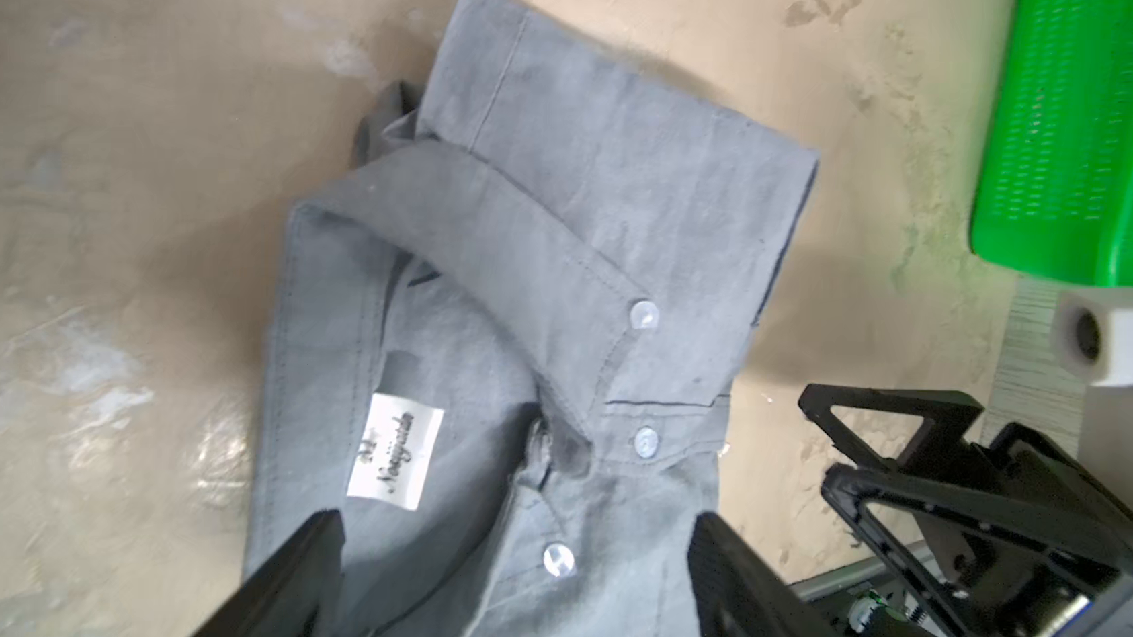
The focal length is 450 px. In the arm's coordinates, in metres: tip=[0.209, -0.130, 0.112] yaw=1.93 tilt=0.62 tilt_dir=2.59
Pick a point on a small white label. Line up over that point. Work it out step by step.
Small white label: at (395, 448)
Spot straight below the gripper: (408, 417)
Offset right in the picture: about -0.005 m
Offset up in the picture: about -0.010 m
Picture right, in the arm's axes = (cos(yaw), sin(yaw)) = (cos(1.93), sin(1.93)) = (-0.352, 0.936)
Picture up, in the arm's axes = (-sin(yaw), cos(yaw)) = (-0.936, -0.352)
Move = offset right * picture right + offset up * picture up = -0.005 * (-0.352, 0.936) + (-0.010) * (-0.936, -0.352) = (0.011, -0.001) m
Target = tip + move = (0.209, -0.130) + (0.011, -0.001) = (0.220, -0.131) m
Length of the move = sqrt(0.011^2 + (-0.001)^2) = 0.011 m
Lined up to begin with (within 0.02 m)? 0.011 < 0.02, so yes
